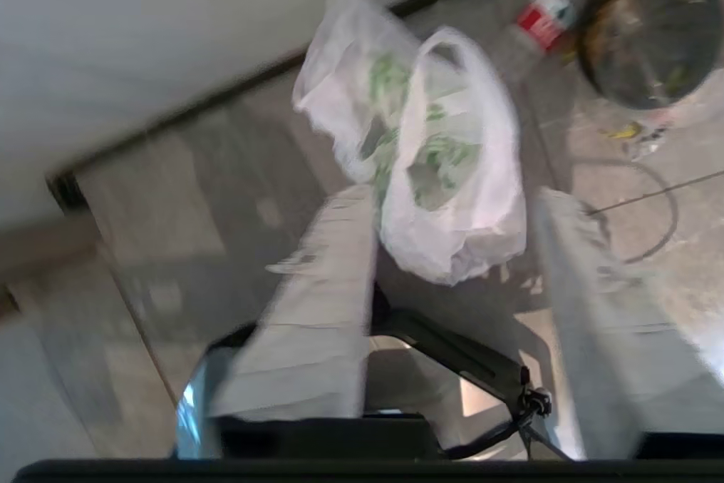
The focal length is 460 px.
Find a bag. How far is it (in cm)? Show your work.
Position in the image: (463, 121)
Edge pixels: (397, 146), (519, 171)
Size in pixels = √((519 − 397)² + (171 − 146)²) = 125 px
Actual size ≈ 10.8 cm
Depth = focal length × actual size / size in pixels = 460 × 10.8 / 125 = 39.7 cm
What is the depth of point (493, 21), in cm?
65.8
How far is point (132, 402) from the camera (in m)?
0.900
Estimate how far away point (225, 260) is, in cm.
83.1
